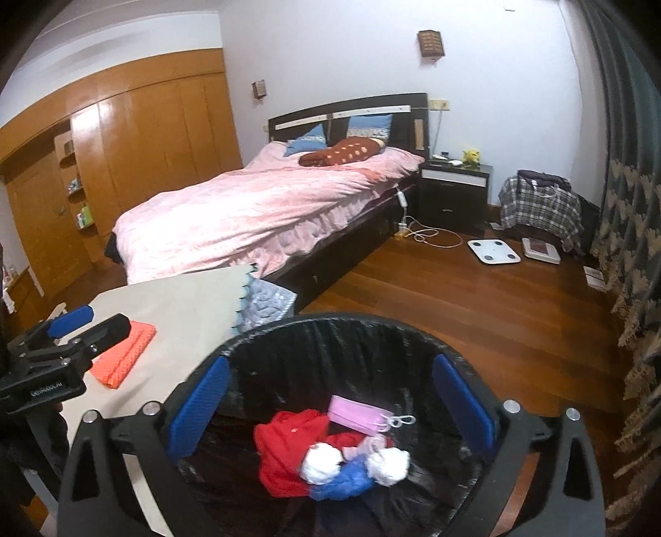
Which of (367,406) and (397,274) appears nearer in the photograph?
(367,406)

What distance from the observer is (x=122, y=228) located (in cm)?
116.8

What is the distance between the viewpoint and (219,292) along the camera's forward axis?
1.519 ft

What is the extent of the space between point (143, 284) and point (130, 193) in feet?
9.31

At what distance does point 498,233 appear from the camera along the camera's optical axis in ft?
5.01

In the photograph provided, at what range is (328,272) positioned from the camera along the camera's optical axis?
1233 millimetres

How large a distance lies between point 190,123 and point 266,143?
3.798 ft

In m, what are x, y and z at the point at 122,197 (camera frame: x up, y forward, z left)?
(1.029, 2.188, 2.541)

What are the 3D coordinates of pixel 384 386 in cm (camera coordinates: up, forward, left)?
(-14.8, 33.3, -7.6)

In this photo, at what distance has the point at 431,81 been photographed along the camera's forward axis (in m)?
1.40

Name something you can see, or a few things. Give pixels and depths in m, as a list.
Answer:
- pink cover (256, 210): 0.922 m
- wood floor (474, 313): 0.979 m
- white scale (493, 250): 1.351 m
- pink face mask (359, 417): 0.313 m
- dark nightstand (454, 190): 1.471 m
- black bag (269, 335): 0.333 m

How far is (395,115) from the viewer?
5.510ft

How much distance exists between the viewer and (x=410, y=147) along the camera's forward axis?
5.799 feet

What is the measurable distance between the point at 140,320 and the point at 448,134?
2.14 metres

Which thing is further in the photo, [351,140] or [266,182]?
[351,140]

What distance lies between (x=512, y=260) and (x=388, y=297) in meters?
0.84

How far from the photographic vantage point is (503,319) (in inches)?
35.95

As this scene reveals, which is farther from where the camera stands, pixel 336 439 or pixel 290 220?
pixel 290 220
